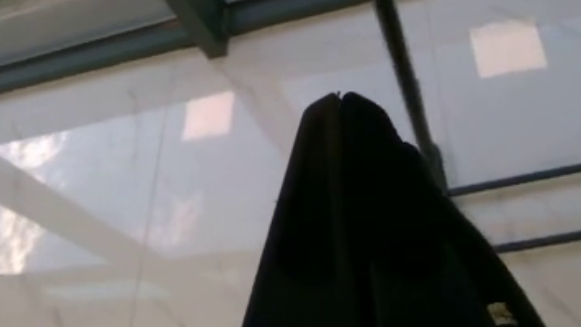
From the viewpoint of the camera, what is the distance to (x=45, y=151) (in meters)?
1.725

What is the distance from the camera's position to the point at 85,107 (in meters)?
1.760

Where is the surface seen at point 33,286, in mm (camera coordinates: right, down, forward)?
(-704, 337, 1482)

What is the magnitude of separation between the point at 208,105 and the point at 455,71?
0.710m

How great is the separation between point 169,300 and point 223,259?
0.164 m

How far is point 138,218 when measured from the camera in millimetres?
1475

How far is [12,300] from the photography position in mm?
1484

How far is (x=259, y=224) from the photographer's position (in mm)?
1324

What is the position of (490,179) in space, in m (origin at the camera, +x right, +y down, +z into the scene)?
(0.456, 0.036, 1.229)

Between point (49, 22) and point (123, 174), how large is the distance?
0.552 meters

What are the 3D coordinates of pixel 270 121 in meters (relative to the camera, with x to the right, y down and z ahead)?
(-0.057, -0.115, 1.485)

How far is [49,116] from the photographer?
1795 millimetres

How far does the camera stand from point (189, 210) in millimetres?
1436

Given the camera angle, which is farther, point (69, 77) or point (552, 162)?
point (69, 77)

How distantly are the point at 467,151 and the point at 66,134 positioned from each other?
123.4 cm

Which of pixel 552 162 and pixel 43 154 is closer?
pixel 552 162

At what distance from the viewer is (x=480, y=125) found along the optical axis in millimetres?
1295

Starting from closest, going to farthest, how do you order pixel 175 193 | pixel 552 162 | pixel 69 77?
pixel 552 162
pixel 175 193
pixel 69 77

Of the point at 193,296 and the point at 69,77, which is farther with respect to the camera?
the point at 69,77

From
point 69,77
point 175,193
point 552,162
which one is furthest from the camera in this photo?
point 69,77

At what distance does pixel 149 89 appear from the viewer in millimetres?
1702

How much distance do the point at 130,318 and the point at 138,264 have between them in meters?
0.135

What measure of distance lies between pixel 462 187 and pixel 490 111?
21.5 cm
